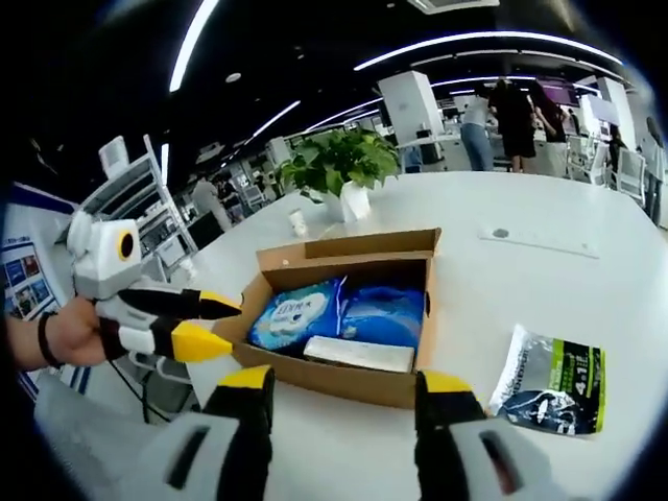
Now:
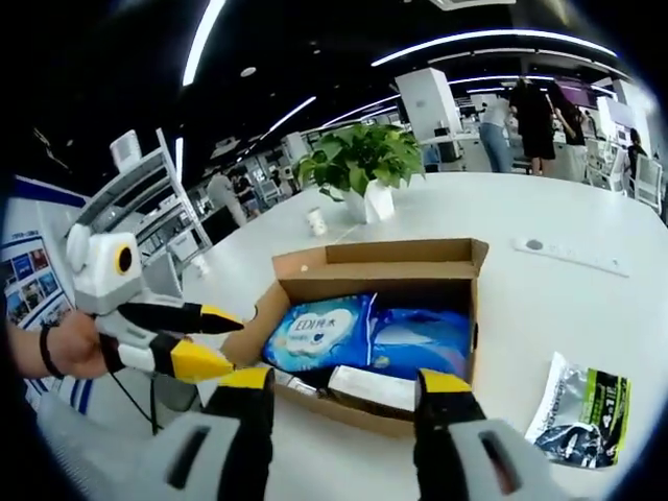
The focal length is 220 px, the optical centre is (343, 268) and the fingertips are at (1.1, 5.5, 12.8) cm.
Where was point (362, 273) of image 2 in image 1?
[334, 261]
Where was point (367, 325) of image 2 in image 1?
[337, 302]
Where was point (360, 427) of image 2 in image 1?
[336, 395]
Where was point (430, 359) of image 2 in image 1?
[391, 327]
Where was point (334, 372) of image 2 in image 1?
[308, 341]
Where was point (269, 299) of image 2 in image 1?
[254, 288]
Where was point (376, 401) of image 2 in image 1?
[344, 361]
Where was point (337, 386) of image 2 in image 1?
[311, 352]
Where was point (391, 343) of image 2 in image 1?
[358, 316]
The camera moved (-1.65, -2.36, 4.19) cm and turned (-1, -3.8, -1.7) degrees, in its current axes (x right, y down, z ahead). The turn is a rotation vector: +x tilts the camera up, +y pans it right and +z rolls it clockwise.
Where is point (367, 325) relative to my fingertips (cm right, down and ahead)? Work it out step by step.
Same point in image 1: (337, 302)
Lens distortion: small
With the camera's turn undone = (337, 302) rotated by (1, 3.8, 1.7) degrees = (351, 298)
Parallax in y = 298 - 325 = -27 px
Pixels from centre = 298 - 268 = 30 px
Depth = (focal length × move down - pixels from centre × move ahead) / parallax = (220 × (-2.36) - 30 × 4.19) / (-27) = (-519.2 - 125.7) / (-27) = -644.9 / (-27) = 23.9 cm
Right of the camera ≈ 2.8 cm
Down from the camera ≈ 6.4 cm
Offset = (right, down, depth) - fingertips = (2.8, 6.4, 23.9) - (1.1, 5.5, 12.8) = (1.7, 0.9, 11.1) cm
If I closed now, would that point be between the fingertips? no
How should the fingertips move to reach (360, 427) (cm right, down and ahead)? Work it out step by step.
Same point in image 1: (336, 395)
Lens distortion: too large to triangulate
Depth ≈ 19.2 cm
Right of the camera ≈ 1.9 cm
Down from the camera ≈ 17.1 cm
Offset = (right, down, depth) - fingertips = (1.9, 17.1, 19.2) - (1.1, 5.5, 12.8) = (0.8, 11.6, 6.4) cm
If I closed now, would that point be between the fingertips? no
